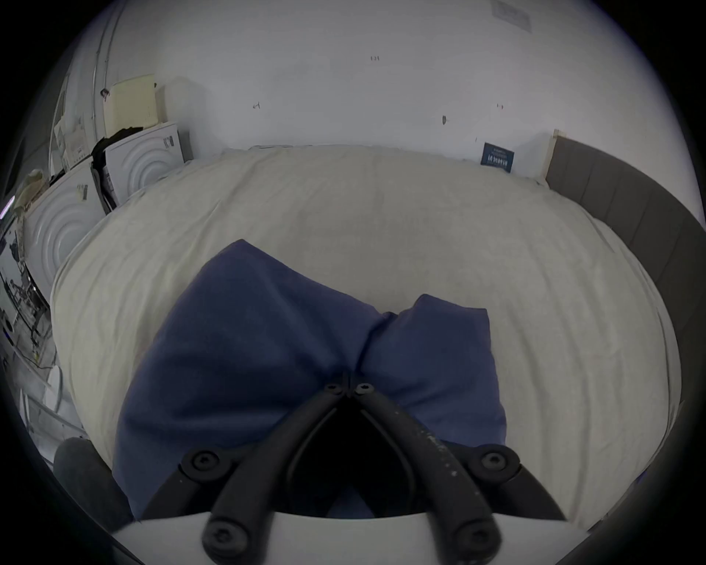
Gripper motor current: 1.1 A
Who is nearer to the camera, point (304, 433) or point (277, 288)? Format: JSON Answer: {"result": "point (304, 433)"}
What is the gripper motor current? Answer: The gripper motor current is 1.1 A.
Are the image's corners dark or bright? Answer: The corners of the image are dark.
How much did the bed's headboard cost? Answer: The photo can't tell me what the headboard cost.
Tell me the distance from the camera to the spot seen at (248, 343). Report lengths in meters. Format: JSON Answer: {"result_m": 0.106}
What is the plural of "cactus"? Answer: The plural of "cactus" is "cacti" or "cactuses".
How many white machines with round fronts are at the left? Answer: There are two of them at the left.
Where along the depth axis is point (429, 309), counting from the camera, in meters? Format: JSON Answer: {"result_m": 0.123}
